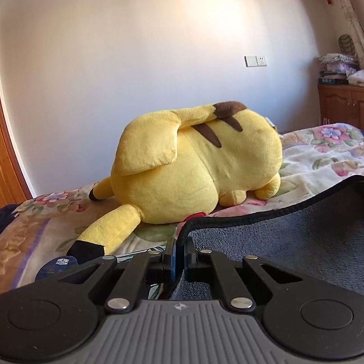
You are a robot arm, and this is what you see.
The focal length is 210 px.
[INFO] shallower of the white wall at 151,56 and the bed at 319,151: bed
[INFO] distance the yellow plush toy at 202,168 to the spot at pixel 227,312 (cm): 35.7
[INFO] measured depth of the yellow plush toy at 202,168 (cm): 40.3
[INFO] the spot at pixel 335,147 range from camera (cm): 60.1
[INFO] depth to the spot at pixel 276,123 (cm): 145.3
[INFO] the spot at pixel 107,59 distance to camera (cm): 116.1
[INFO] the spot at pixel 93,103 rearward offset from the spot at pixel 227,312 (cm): 120.7
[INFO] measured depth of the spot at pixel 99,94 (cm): 124.3
